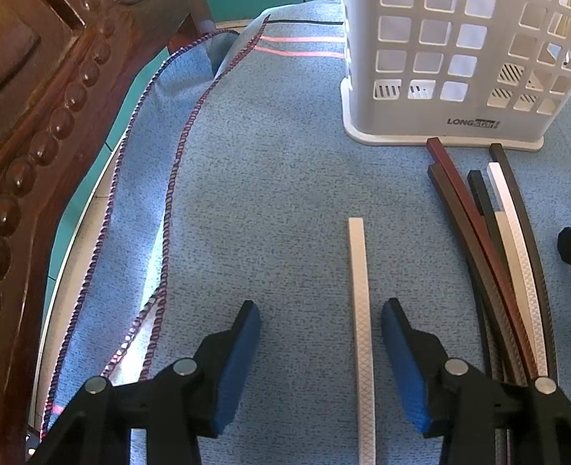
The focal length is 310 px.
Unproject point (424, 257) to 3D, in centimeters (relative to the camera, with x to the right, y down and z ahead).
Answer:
(6.1, 1.1, 12.9)

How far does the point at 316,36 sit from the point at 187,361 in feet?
0.72

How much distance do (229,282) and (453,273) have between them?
0.10 metres

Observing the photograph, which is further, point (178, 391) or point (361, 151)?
point (361, 151)

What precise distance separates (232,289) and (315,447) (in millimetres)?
72

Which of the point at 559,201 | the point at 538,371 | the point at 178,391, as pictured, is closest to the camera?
the point at 178,391

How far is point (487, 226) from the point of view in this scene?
0.414ft

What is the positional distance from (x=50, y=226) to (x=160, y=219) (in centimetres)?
6.9

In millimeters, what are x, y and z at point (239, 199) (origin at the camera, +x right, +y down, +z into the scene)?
(-21, -15, 144)

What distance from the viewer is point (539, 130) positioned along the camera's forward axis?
0.439 feet

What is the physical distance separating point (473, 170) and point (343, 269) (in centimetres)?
8.8

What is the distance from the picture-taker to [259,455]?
0.326ft

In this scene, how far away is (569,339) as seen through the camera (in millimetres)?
96

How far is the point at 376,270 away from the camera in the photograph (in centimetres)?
12.8

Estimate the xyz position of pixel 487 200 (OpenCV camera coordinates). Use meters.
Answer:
(0.099, -0.016, 0.132)

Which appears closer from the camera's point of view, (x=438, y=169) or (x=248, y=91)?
(x=438, y=169)

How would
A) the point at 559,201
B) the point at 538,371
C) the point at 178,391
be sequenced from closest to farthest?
1. the point at 178,391
2. the point at 538,371
3. the point at 559,201

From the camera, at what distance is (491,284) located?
0.363 ft

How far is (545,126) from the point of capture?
130mm

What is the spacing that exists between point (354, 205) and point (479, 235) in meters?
0.06

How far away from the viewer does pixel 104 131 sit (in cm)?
11.0

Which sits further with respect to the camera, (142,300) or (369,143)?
(369,143)

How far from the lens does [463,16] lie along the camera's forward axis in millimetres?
88
